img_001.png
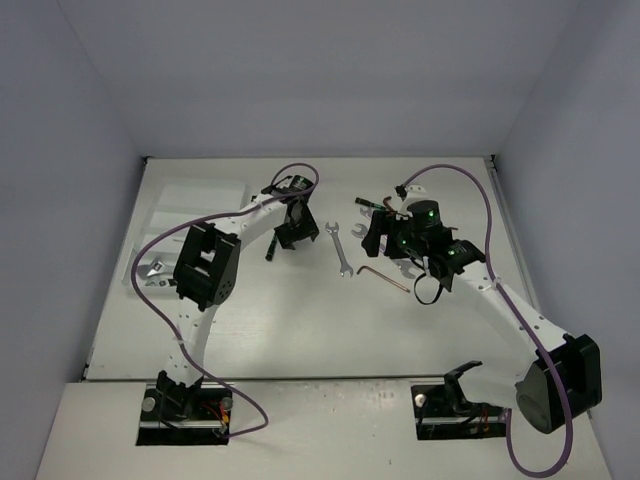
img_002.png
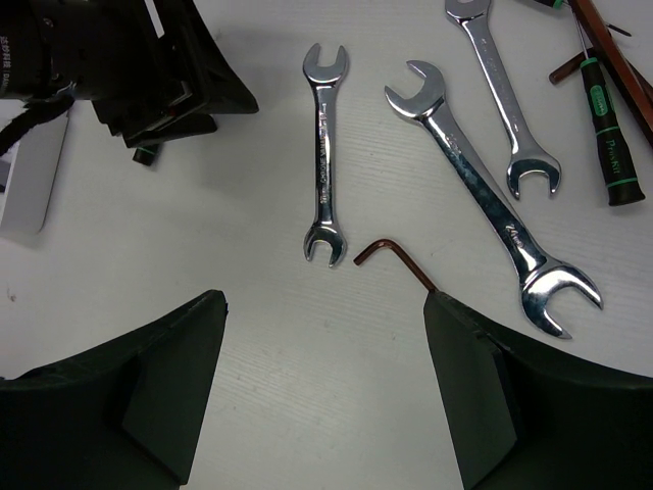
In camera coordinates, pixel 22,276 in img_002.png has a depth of 16.9 in.
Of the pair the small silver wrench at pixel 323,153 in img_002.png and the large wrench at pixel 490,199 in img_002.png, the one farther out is the small silver wrench.
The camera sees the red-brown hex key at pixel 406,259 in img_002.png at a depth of 11.7 in.
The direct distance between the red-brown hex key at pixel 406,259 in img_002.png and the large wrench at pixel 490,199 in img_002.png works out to 2.8 in.
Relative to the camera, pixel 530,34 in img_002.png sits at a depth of 11.1 in.
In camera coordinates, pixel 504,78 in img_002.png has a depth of 11.1 in.
